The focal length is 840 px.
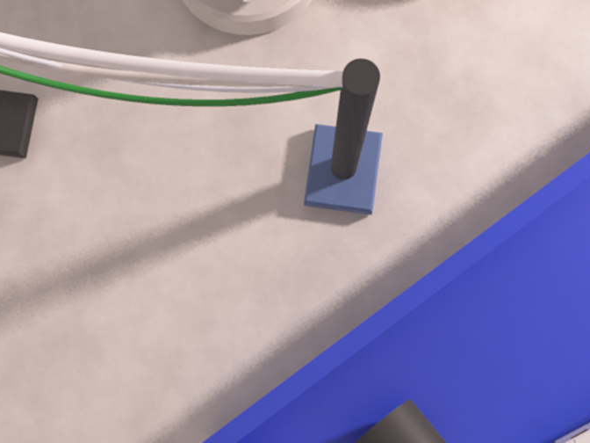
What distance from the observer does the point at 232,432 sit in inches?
22.74

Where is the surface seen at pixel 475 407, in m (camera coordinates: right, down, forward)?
(0.140, 0.144, 0.649)

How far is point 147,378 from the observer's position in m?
0.66

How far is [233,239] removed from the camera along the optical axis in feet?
2.22

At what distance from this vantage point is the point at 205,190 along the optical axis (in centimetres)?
68.4

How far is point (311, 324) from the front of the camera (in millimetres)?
664

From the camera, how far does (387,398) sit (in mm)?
651

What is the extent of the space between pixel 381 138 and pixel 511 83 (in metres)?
0.12

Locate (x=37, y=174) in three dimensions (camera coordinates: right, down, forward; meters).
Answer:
(-0.212, -0.039, 0.688)

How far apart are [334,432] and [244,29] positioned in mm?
332

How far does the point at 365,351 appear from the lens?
2.156 ft

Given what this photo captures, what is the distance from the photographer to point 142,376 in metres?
0.66

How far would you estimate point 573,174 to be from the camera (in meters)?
0.61

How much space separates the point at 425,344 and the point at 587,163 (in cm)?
18.4

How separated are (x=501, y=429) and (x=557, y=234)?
0.527 ft

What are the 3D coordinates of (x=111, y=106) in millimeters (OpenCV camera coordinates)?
(-154, -96, 697)
